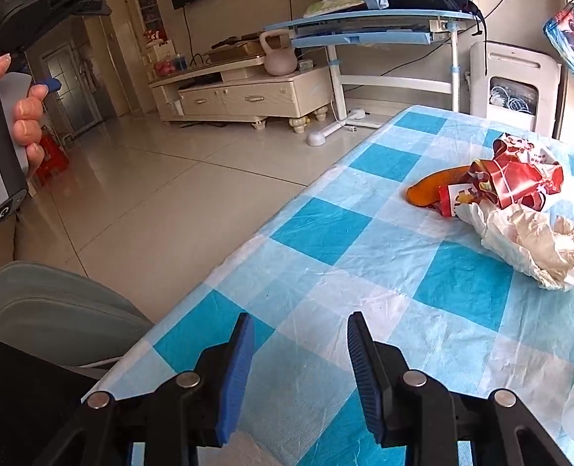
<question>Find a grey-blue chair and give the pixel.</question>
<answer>column 48, row 306</answer>
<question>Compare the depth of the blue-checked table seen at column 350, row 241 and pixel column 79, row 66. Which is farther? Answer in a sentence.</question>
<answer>Of the blue-checked table seen at column 350, row 241 and pixel column 79, row 66, the more distant from the viewpoint is pixel column 79, row 66.</answer>
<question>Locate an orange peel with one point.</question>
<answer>column 429, row 188</answer>
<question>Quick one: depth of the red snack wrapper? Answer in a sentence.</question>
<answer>In camera coordinates, the red snack wrapper has a depth of 150 mm.</answer>
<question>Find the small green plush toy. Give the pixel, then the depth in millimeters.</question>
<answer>There isn't a small green plush toy in this view.</answer>
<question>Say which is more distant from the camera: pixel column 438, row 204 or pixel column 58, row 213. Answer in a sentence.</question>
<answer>Of the two, pixel column 438, row 204 and pixel column 58, row 213, the farther is pixel column 58, row 213.</answer>
